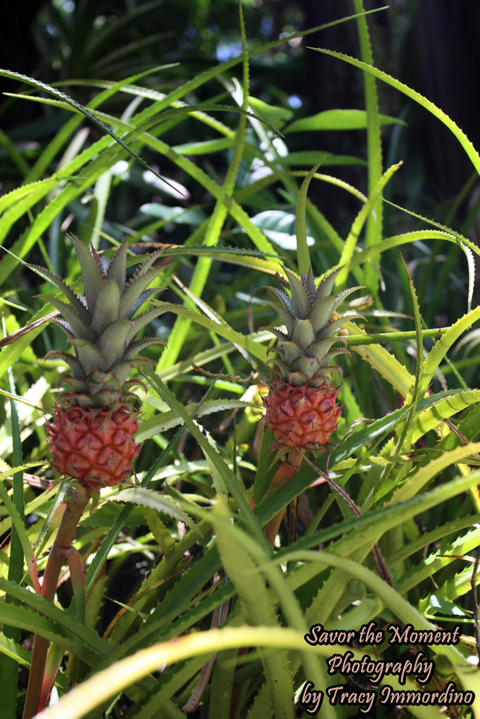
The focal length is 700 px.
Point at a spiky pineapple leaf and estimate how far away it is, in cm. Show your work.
Pixel: (154, 504)
Opposite edges: (117, 491), (202, 535)
Size in pixels = √((202 - 117)² + (535 - 491)²) = 96 px
Actual size ≈ 7.3 cm
Depth = focal length × actual size / size in pixels = 700 × 7.3 / 96 = 53.2 cm
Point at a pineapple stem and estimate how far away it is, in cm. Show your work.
Pixel: (278, 482)
Opposite edges: (270, 545), (294, 449)
Size in pixels = √((294 - 270)² + (545 - 449)²) = 99 px
Actual size ≈ 8.1 cm
Depth = focal length × actual size / size in pixels = 700 × 8.1 / 99 = 57.3 cm
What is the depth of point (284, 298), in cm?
58.1
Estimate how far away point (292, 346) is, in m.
0.55
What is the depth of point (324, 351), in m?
0.56
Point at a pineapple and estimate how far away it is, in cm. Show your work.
Pixel: (100, 366)
Opposite edges: (90, 487), (126, 239)
Size in pixels = √((126 - 90)² + (487 - 239)²) = 251 px
Actual size ≈ 17.9 cm
Depth = focal length × actual size / size in pixels = 700 × 17.9 / 251 = 49.9 cm
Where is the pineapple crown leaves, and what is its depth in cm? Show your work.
Pixel: (105, 320)
Opposite edges: (89, 405), (125, 239)
Size in pixels = √((125 - 89)² + (405 - 239)²) = 170 px
Actual size ≈ 12.2 cm
Depth = focal length × actual size / size in pixels = 700 × 12.2 / 170 = 50.2 cm
